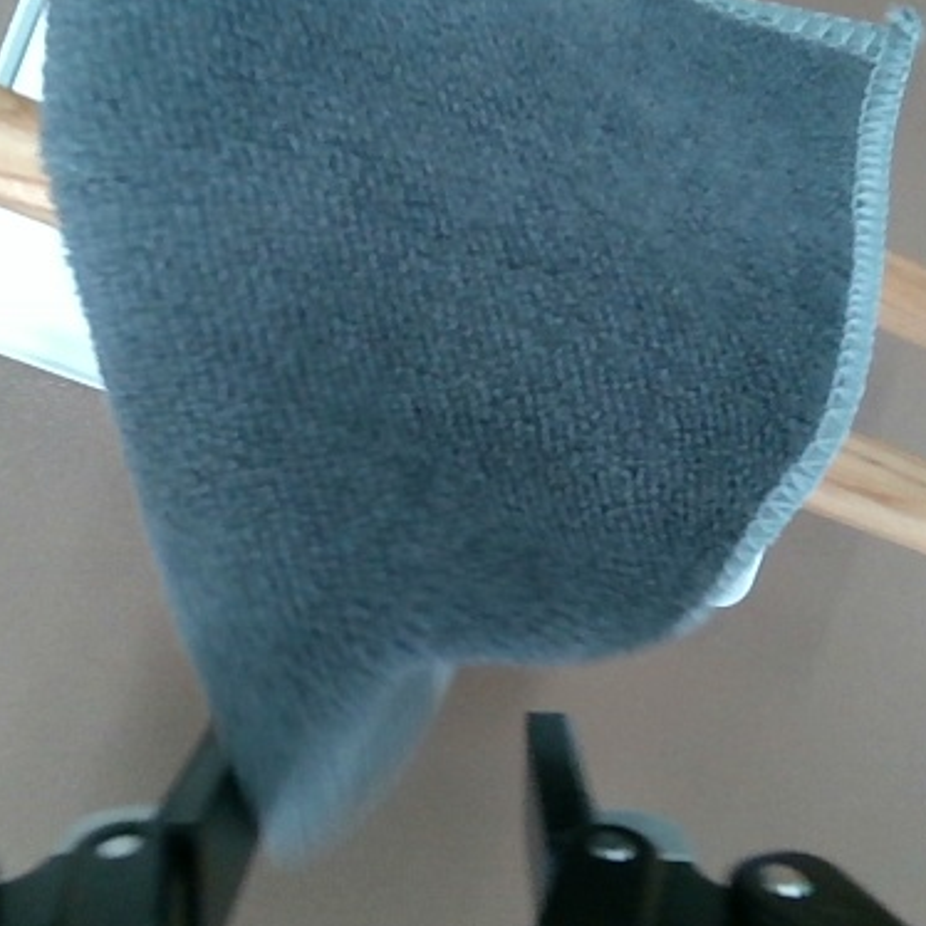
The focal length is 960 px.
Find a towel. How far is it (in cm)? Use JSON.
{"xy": [446, 290], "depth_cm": 12.2}
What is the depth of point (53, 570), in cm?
24.5
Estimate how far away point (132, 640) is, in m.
0.251
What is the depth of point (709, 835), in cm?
29.1
